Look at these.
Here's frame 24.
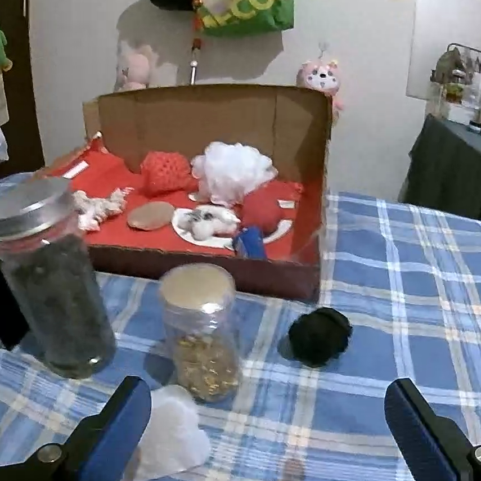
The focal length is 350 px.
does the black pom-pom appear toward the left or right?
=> right
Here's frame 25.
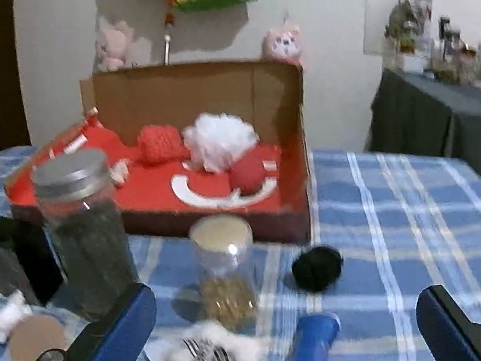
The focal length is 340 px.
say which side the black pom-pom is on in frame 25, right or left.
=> right
